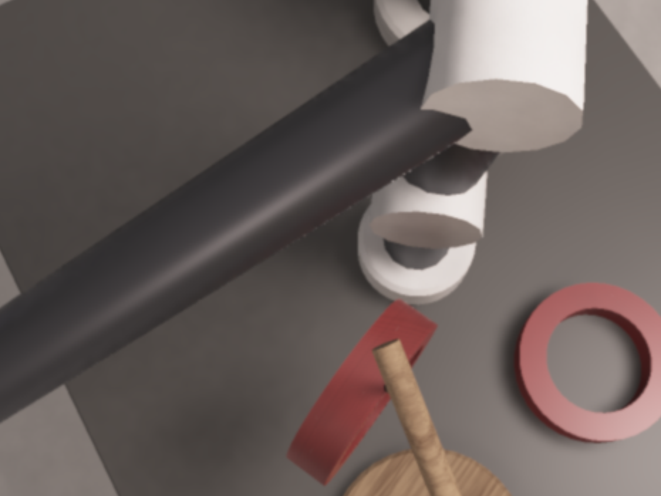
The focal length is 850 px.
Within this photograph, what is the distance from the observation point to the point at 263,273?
64.8 cm

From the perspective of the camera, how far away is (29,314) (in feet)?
1.36

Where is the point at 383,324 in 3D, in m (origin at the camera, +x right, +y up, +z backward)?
(0.026, -0.037, -0.411)

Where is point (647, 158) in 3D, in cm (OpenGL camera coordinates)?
(25.4, 7.2, -66.7)

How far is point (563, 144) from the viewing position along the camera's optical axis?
2.206ft

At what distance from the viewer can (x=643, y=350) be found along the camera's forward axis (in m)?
0.61

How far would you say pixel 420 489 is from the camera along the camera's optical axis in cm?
58.5

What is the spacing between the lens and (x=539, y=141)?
14.08 inches

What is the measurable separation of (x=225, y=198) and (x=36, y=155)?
365 millimetres

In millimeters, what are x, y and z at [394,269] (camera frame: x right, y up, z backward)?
(46, -15, -610)

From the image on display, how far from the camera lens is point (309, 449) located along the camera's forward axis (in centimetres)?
40.9

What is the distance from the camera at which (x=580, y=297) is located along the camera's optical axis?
610 millimetres

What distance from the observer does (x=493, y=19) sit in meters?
0.32
